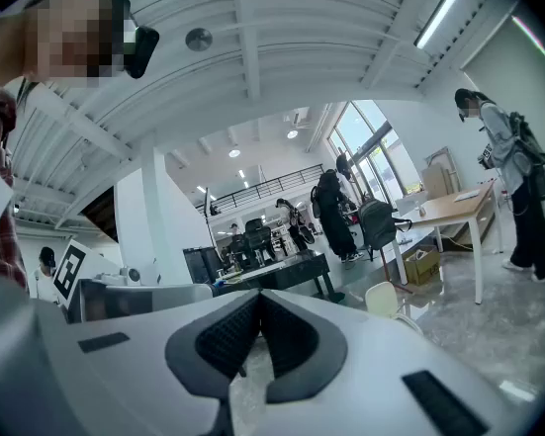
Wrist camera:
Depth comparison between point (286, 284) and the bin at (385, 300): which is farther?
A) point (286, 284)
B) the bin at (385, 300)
A
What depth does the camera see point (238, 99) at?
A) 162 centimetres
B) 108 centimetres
A
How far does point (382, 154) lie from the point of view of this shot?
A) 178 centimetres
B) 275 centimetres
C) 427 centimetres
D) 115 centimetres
C
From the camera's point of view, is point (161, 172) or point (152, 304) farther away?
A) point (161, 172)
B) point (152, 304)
A
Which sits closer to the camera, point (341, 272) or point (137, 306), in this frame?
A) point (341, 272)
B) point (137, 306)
B
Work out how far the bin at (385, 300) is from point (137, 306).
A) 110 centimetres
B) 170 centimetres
A
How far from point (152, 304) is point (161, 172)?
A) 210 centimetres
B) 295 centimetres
A
